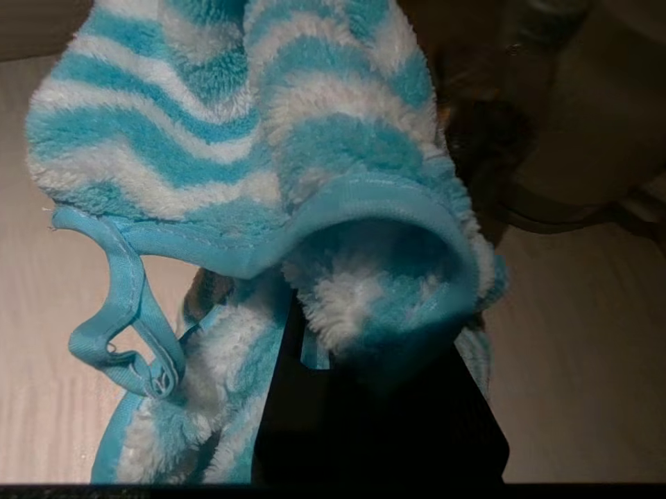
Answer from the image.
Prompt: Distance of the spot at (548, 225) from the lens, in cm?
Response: 39.3 centimeters

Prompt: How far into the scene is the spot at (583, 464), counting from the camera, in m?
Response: 0.331 meters

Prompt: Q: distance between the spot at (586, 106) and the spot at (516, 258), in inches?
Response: 5.7 inches

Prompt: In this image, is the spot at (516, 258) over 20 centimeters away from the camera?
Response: yes

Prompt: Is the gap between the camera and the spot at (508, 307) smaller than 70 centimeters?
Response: yes

